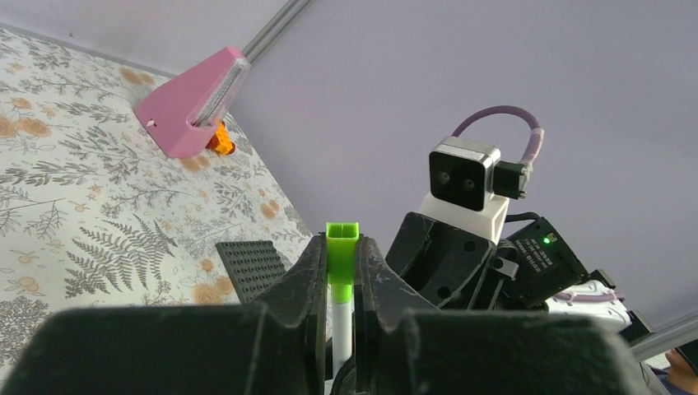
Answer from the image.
- How much more distant from the viewpoint is the point at column 244, row 218 than the point at column 151, row 241 in centimetres? A rough figure will do. Just the number.
= 19
- Give me the depth of the point at column 32, row 75. In centimetres, please. A rough figure will do. Just the number.
= 48
- Tell me how far into the scene the point at column 191, row 326 sits, measured from the camera. In centimetres, please. A rough figure will do. Just the number.
= 3
